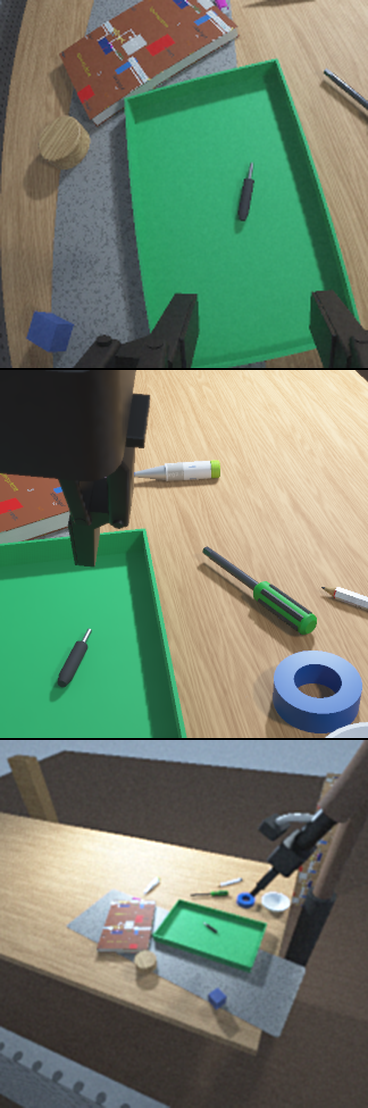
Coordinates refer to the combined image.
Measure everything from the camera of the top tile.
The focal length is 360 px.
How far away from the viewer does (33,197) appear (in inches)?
16.28

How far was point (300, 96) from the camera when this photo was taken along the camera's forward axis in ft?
1.209

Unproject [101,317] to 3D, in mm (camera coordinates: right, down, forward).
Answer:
(-84, 132, 339)

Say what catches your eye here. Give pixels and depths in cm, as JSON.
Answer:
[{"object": "tray", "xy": [200, 206], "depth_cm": 34.9}, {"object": "plug", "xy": [246, 195], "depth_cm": 33.0}, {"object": "cylinder", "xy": [64, 143], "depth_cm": 39.3}, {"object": "cube", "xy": [49, 332], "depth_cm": 31.5}]

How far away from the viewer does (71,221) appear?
0.386m

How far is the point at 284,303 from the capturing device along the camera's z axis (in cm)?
29.7

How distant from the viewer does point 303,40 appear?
1.294 feet

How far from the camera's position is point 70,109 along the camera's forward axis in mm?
445

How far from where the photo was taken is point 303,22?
40.5cm

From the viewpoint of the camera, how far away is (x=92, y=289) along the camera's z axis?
0.352 metres

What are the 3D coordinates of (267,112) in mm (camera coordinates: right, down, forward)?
(87, -75, 366)
